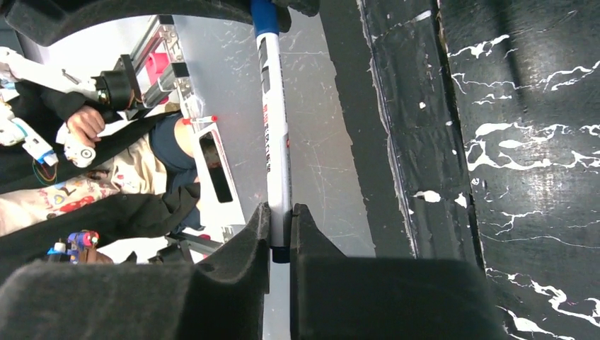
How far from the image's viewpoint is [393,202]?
34.0 cm

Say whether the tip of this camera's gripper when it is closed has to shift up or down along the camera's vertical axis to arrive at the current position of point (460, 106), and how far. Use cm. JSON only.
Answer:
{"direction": "up", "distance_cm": 7.4}

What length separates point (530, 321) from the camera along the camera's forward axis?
26.6 cm

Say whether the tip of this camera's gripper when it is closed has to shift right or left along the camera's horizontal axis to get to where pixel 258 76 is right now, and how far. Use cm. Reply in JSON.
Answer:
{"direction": "left", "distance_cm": 5.5}

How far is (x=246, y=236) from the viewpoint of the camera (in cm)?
9.7

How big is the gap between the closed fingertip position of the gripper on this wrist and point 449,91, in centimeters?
20.2

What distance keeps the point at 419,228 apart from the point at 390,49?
0.608ft

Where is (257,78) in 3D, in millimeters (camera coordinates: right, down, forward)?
(-66, -143, 465)

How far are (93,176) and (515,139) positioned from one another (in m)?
0.954

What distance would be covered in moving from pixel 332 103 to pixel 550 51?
0.675 feet

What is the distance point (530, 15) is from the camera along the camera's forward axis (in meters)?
0.211

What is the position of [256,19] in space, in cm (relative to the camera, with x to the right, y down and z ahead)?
(-1.9, -6.8, 13.5)

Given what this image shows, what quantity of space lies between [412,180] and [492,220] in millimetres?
80

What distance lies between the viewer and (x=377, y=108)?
32.1 cm

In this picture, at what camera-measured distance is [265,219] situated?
4.51 inches

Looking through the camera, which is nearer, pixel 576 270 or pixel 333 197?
pixel 576 270

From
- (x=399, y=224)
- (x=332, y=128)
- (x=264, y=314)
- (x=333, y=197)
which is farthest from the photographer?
(x=264, y=314)

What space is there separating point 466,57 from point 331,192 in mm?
223

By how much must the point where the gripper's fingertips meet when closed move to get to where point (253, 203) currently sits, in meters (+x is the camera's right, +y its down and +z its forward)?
(-0.080, 0.040, 0.430)

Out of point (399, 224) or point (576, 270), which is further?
point (399, 224)

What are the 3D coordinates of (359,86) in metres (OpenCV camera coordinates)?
(0.063, -0.093, 0.331)

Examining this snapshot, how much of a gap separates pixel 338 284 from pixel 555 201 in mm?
274

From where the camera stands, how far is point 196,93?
63.3 cm

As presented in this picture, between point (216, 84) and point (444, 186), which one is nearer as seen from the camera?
point (444, 186)

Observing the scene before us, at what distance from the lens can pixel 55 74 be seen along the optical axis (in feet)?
2.575

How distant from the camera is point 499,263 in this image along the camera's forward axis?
273 millimetres

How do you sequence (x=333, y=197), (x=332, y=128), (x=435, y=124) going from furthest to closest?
(x=333, y=197) → (x=332, y=128) → (x=435, y=124)
